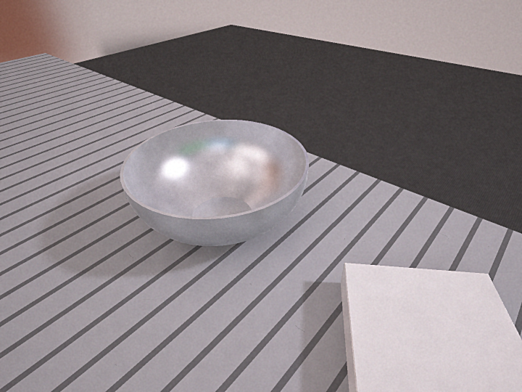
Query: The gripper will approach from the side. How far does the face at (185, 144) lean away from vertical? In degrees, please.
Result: 17
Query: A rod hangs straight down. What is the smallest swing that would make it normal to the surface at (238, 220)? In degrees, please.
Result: 89
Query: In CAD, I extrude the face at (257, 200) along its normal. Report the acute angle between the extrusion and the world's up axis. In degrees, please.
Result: 29
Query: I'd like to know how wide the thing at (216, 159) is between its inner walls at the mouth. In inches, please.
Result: 7.6
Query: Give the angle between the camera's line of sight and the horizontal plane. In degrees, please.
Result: 37
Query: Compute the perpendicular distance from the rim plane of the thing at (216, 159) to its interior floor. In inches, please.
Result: 3.1
